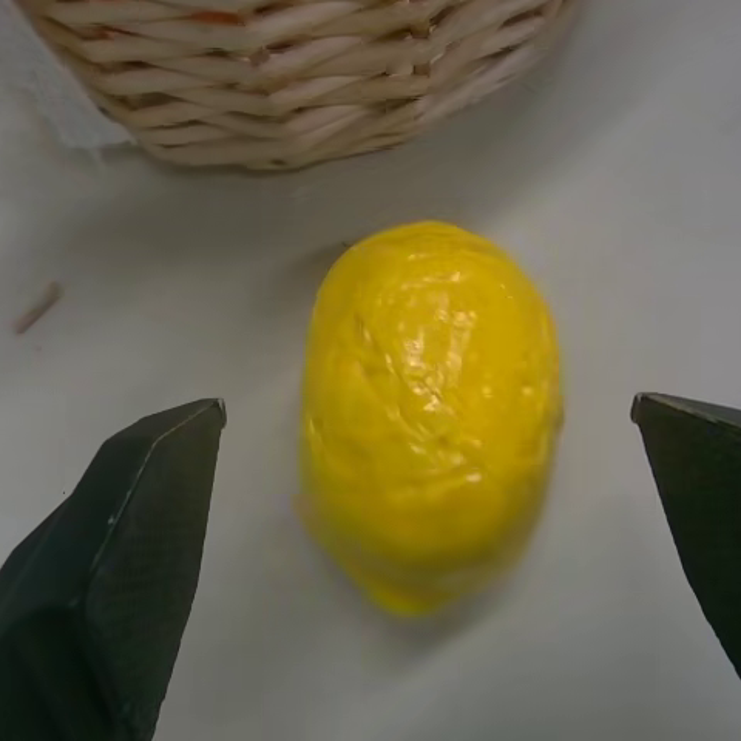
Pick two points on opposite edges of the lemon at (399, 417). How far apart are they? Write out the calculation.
Real span: about 4.3 cm
Endpoints: (302, 411), (559, 427)
Apparent span = sqrt((559 - 302)^2 + (427 - 411)^2) = 257 px
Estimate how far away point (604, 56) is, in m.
0.17
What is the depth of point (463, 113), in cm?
17.3
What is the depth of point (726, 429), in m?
0.08
